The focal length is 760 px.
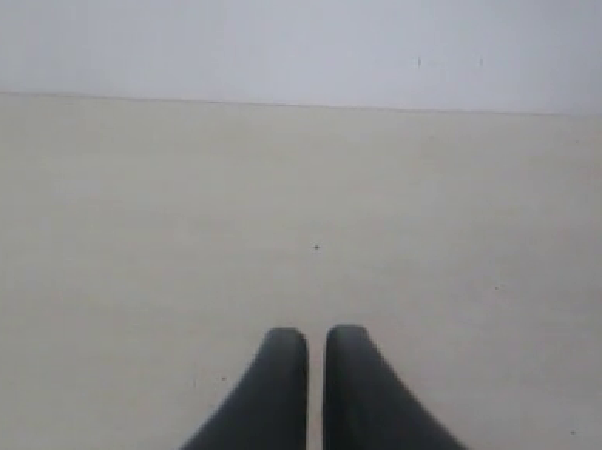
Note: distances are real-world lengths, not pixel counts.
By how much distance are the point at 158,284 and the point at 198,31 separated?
275mm

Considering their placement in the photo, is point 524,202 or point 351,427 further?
point 524,202

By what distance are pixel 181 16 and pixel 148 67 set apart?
0.058 metres

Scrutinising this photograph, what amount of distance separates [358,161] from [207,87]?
0.556ft

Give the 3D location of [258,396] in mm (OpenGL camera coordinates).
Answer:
(-5, -21, -91)

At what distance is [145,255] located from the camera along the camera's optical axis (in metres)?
0.485

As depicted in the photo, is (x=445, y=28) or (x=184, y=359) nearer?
(x=184, y=359)

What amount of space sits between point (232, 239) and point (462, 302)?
15.5cm

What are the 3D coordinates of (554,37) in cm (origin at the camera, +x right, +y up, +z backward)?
(21.3, 15.7, -63.1)

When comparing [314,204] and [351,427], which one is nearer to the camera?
[351,427]

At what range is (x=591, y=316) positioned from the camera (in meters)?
0.437

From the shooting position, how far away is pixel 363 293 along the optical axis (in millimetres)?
453

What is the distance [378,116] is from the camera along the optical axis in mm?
671

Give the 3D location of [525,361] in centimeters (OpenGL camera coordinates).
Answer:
(12.0, -7.3, -40.5)

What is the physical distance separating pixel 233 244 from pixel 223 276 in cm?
3.7

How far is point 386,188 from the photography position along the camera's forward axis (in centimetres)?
56.0

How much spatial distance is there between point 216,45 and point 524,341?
0.377 m

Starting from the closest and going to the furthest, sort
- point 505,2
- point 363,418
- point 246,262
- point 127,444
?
point 363,418 < point 127,444 < point 246,262 < point 505,2

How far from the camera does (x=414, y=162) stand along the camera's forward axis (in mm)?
596

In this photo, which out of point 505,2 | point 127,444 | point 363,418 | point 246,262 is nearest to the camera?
point 363,418

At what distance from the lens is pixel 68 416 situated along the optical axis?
371 millimetres

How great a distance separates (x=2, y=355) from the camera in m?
0.407

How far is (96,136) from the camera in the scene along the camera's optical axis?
0.628 metres
